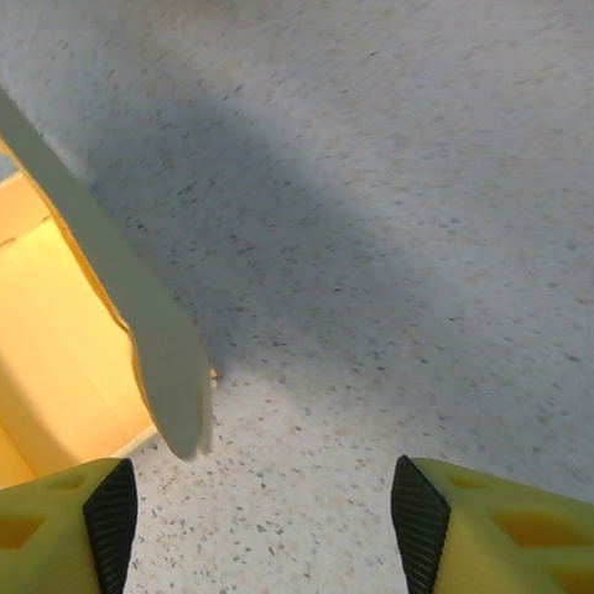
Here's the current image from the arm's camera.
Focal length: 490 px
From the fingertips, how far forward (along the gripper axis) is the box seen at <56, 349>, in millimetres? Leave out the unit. 161
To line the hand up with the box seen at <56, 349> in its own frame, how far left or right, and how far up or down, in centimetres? left by 11.5 and down by 7.1
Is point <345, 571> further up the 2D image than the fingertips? no
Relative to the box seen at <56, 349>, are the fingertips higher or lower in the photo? lower
